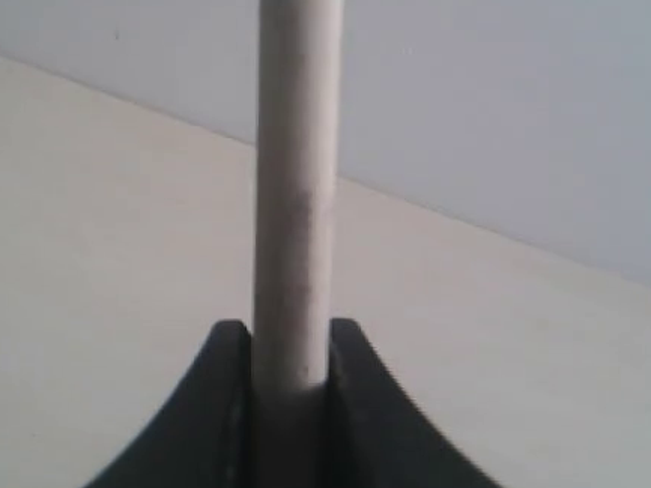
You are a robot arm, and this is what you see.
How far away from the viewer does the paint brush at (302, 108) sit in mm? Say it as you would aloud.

eighty-five millimetres

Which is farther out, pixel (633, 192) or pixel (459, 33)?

pixel (633, 192)

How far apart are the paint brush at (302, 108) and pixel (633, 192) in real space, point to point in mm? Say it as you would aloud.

five hundred twenty-six millimetres

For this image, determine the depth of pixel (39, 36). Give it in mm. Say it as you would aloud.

four hundred sixty-eight millimetres

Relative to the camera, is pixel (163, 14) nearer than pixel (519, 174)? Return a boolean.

true

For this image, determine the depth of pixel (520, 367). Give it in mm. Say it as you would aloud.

four hundred sixty-six millimetres

